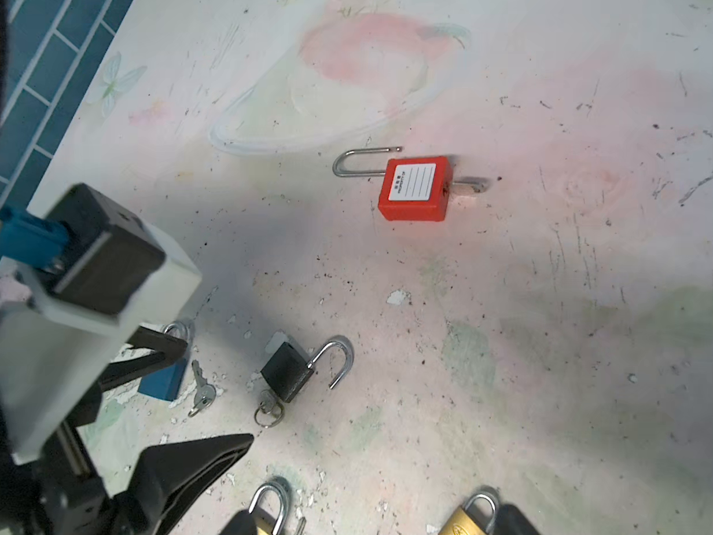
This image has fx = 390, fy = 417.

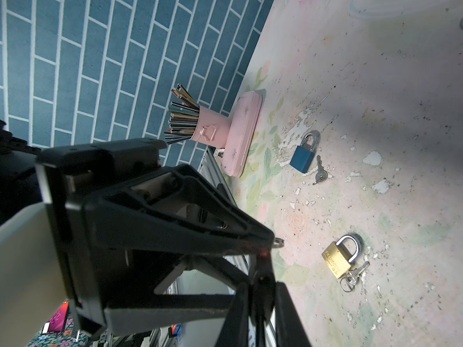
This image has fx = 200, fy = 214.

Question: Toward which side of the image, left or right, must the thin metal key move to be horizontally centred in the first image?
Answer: Right

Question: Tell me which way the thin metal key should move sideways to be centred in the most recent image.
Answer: Left

